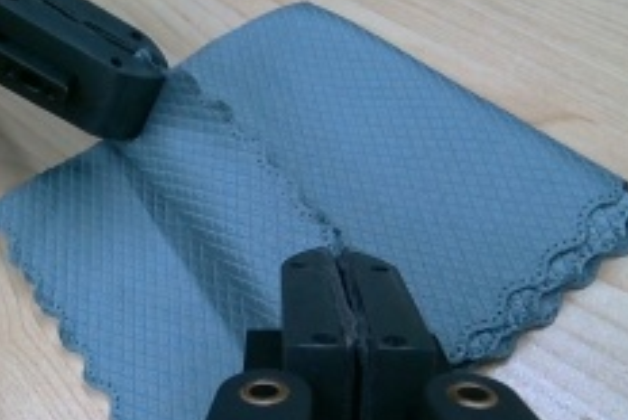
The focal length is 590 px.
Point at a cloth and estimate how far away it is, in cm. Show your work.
Position in the image: (312, 144)
Edge pixels: (87, 369), (500, 110)
Size in pixels = √((500 - 87)² + (369 - 110)²) = 487 px
Real size ≈ 12.2 cm
Depth = focal length × real size / size in pixels = 590 × 12.2 / 487 = 14.8 cm
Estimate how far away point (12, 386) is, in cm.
14.2
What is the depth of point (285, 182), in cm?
13.4
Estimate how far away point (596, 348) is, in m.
0.12
